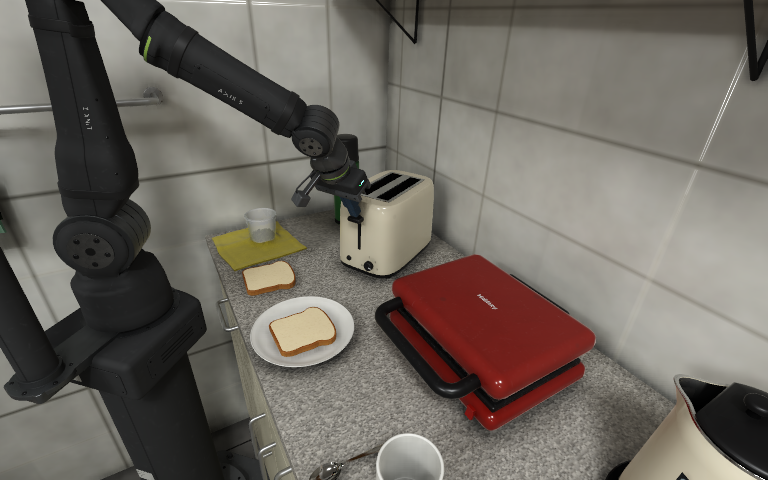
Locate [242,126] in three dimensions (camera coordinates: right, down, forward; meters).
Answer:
(-0.381, -0.305, 1.058)

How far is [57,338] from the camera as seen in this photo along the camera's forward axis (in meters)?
0.714

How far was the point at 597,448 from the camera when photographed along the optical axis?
588 millimetres

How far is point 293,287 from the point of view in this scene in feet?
3.013

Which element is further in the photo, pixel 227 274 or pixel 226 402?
pixel 226 402

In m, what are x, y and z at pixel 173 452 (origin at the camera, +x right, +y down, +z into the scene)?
(-0.470, 0.474, 0.878)

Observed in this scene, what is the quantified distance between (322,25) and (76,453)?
1.487 metres

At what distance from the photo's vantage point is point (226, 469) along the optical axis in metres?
1.221

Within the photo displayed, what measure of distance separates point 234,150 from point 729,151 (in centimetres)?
103.8

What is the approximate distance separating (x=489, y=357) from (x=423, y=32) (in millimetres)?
837

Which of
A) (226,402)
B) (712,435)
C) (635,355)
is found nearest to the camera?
(712,435)

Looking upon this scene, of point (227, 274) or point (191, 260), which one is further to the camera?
point (191, 260)

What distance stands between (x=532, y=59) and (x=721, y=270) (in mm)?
481

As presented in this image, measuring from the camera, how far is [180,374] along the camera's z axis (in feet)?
2.735

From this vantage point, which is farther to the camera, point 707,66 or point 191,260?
point 191,260

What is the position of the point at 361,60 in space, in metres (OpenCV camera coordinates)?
(-0.065, -0.522, 1.145)

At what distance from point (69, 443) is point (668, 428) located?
60.98 inches

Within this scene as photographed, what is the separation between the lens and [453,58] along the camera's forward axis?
37.22 inches

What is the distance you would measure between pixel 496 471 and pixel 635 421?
0.259m

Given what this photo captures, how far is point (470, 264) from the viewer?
2.635 feet

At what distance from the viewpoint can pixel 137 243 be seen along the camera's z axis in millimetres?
696

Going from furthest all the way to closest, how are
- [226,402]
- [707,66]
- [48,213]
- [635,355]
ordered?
1. [226,402]
2. [48,213]
3. [635,355]
4. [707,66]

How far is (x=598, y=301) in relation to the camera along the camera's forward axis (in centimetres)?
75.4
